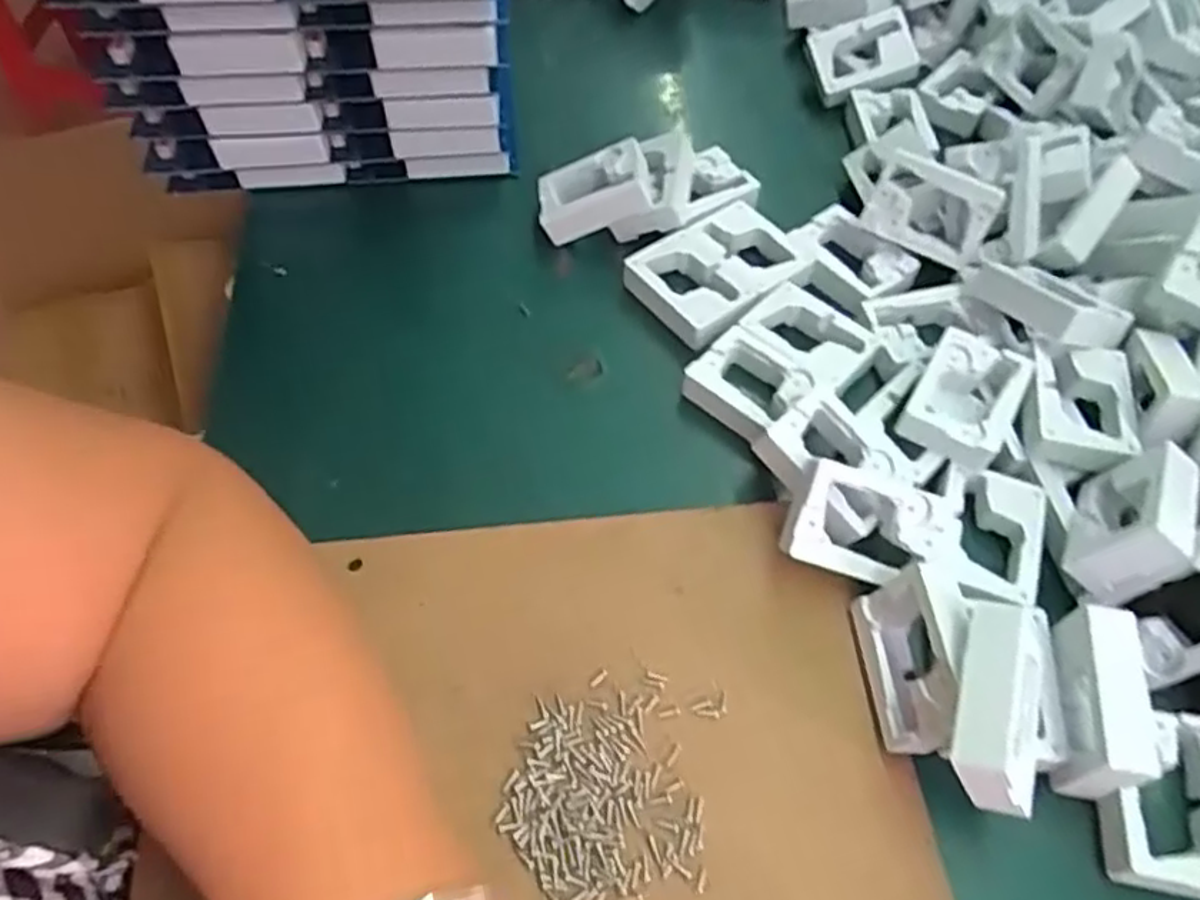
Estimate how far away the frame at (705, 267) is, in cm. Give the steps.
Edges: (651, 313), (774, 225)
True size ≈ 7.6 cm
Apparent size = √((774 - 651)² + (313 - 225)²) = 151 px
Focal length ≈ 820 px
Depth = focal length × true size / apparent size = 820 × 7.6 / 151 = 41.3 cm
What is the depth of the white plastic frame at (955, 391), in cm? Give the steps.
Edges: (982, 337), (928, 451)
True size ≈ 5.4 cm
Apparent size = √((982 - 928)² + (451 - 337)²) = 126 px
Depth = focal length × true size / apparent size = 820 × 5.4 / 126 = 35.1 cm
